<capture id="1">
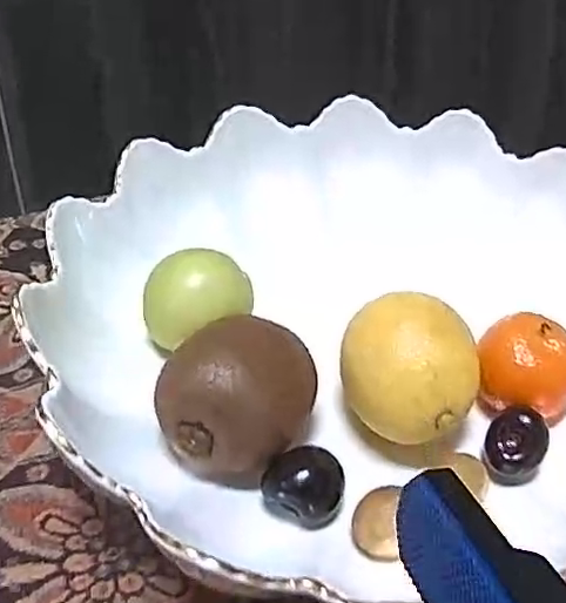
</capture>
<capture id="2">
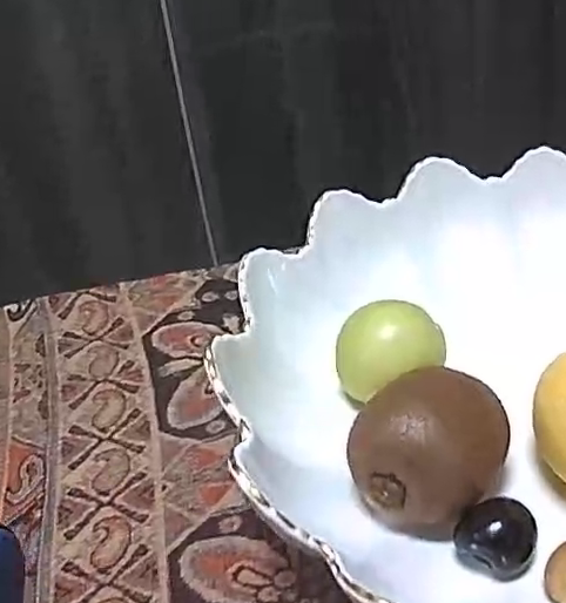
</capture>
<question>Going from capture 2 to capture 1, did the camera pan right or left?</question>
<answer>right</answer>
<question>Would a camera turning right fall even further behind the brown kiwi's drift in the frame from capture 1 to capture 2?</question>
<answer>no</answer>
